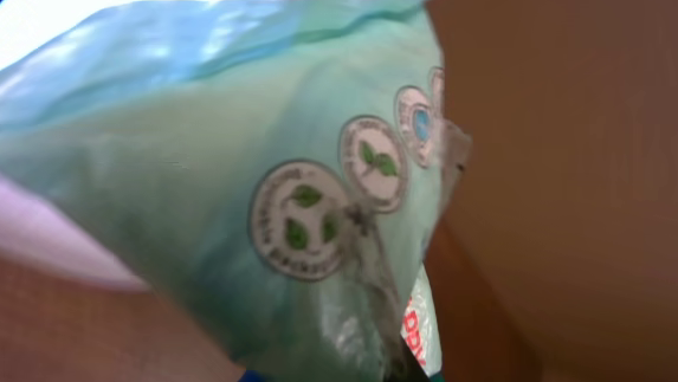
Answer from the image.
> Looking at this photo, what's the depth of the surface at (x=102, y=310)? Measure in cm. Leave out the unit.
16.9
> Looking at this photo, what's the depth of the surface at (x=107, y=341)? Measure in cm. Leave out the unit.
17.0
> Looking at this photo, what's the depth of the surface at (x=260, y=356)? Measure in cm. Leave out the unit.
6.5
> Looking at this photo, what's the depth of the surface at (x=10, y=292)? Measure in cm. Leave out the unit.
14.5
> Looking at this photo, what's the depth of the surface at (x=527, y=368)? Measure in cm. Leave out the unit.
64.3
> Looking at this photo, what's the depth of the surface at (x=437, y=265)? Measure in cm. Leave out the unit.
39.8
